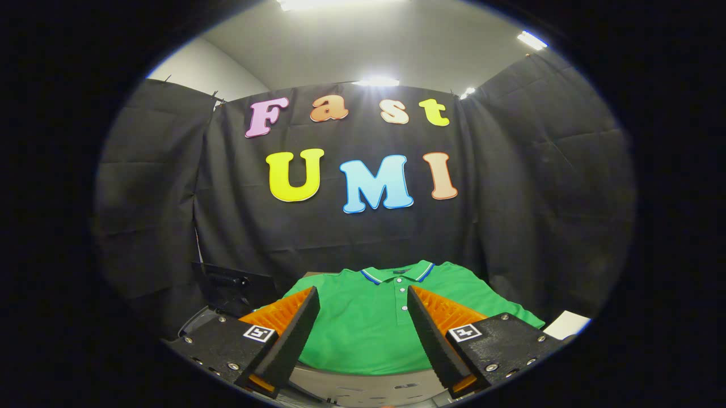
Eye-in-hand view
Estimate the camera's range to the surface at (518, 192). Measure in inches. 25.9 in
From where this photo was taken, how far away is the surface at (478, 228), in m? 0.895 m
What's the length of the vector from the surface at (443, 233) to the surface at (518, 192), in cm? 46.9 cm
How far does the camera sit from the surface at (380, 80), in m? 1.985 m
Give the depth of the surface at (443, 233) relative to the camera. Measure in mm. 925 mm
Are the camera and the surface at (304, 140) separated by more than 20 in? yes
